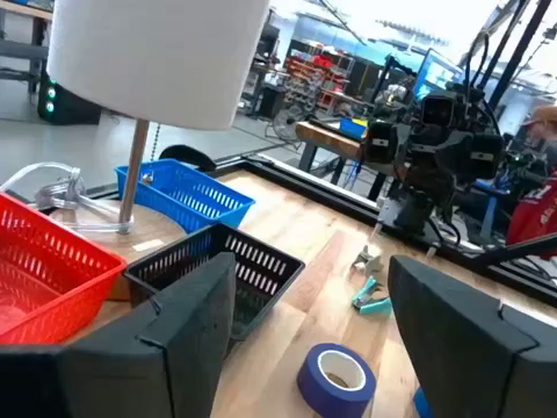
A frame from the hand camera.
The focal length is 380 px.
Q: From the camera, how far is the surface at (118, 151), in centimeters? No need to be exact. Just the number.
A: 322
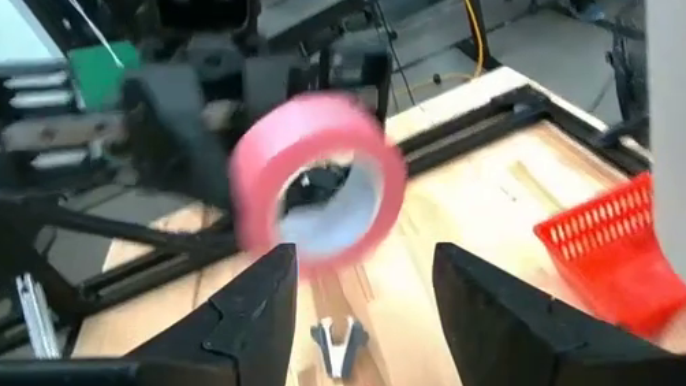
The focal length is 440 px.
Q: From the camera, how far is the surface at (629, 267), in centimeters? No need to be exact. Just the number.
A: 40
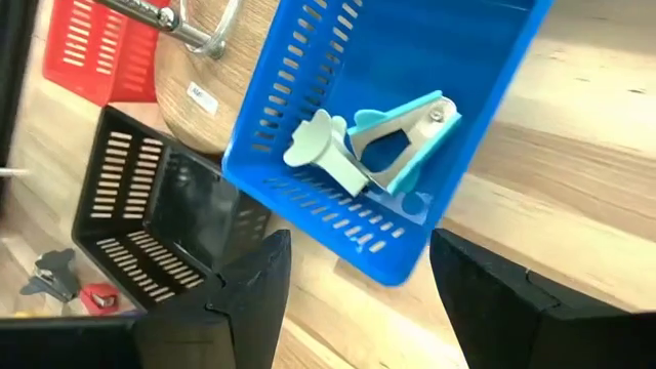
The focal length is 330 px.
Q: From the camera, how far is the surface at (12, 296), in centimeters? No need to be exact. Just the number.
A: 44
